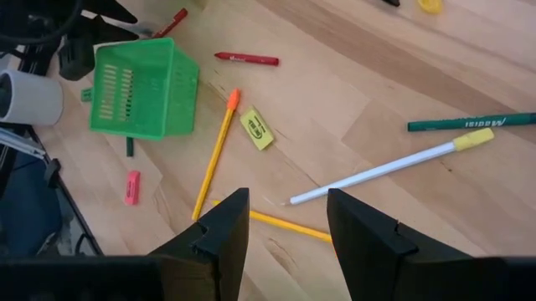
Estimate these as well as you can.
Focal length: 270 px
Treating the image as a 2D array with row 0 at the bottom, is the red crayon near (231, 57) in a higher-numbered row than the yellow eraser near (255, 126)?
yes
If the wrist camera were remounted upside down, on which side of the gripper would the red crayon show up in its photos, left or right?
right
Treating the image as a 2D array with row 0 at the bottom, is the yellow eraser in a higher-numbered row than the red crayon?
no
